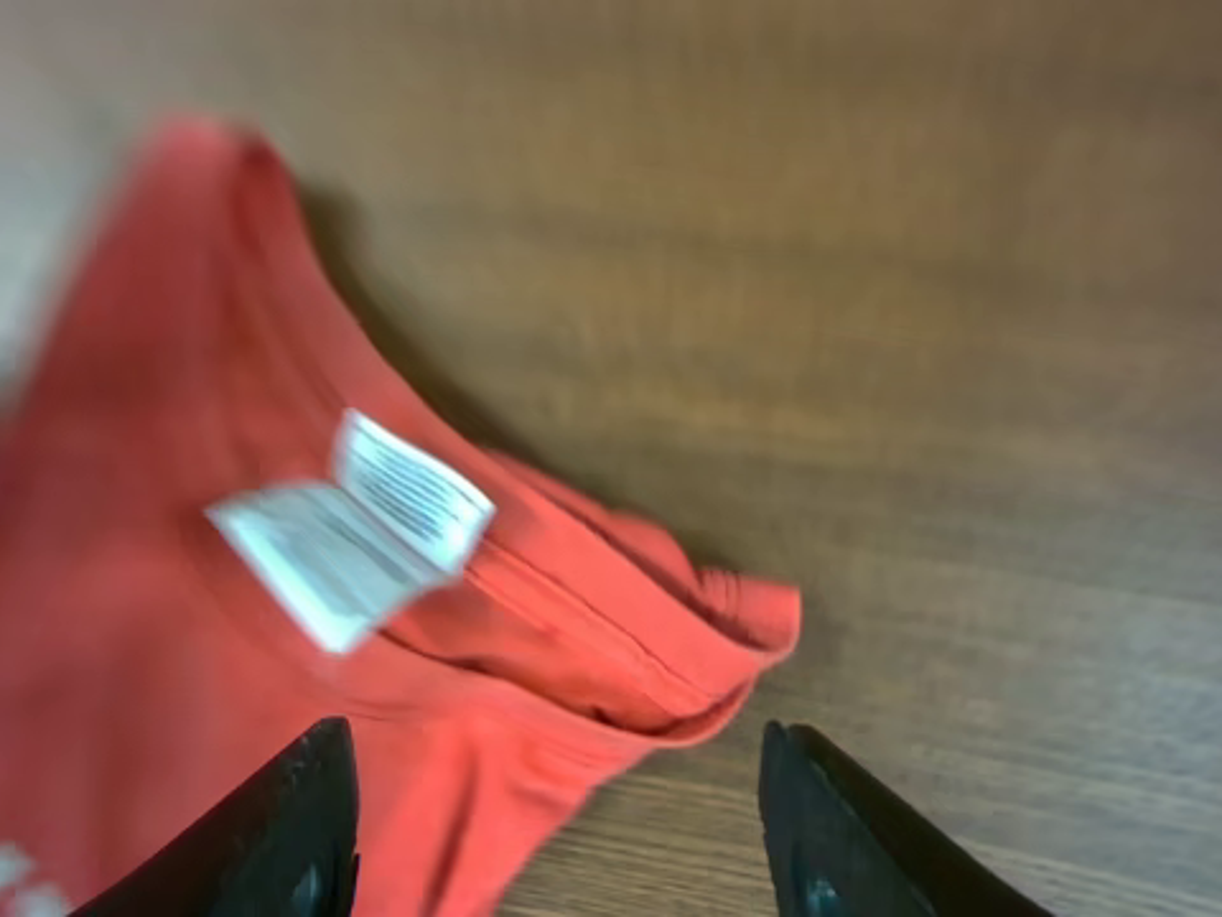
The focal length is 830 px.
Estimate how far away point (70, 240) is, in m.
0.234
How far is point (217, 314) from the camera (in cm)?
22.3
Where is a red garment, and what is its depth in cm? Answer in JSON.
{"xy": [80, 673], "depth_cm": 21.5}
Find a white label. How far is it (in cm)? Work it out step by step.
Pixel: (357, 543)
Endpoints: (270, 588), (445, 465)
Span in the image = √((445 − 270)² + (588 − 465)²) = 214 px
Actual span ≈ 5.1 cm
Distance from the camera = focal length × actual span / span in the image = 830 × 5.1 / 214 = 19.8 cm
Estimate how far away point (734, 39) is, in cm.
22.9
